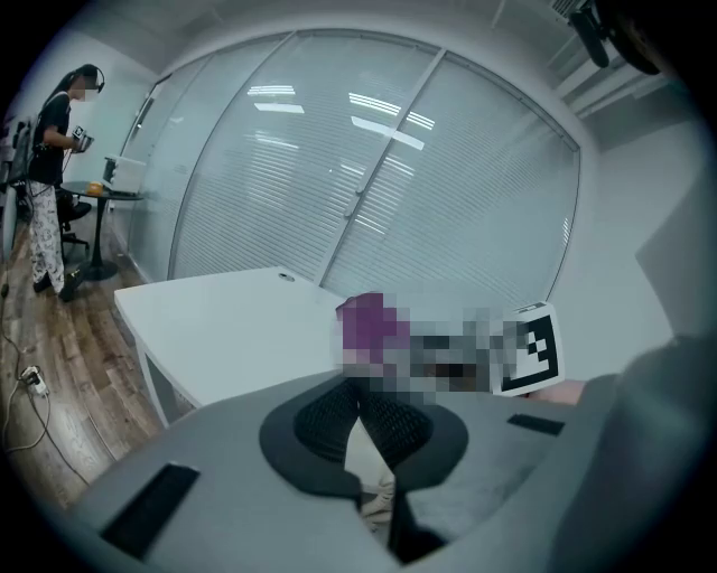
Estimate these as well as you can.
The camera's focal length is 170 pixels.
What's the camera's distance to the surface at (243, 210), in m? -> About 0.706 metres from the camera.
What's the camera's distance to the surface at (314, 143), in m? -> The surface at (314, 143) sits about 0.624 metres away.
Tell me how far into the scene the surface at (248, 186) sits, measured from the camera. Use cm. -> Around 68.3 centimetres.
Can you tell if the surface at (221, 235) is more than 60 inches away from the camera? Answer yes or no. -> No
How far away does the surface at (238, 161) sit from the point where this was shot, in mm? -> 666 millimetres, roughly.
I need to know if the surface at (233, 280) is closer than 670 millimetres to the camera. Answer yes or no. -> Yes
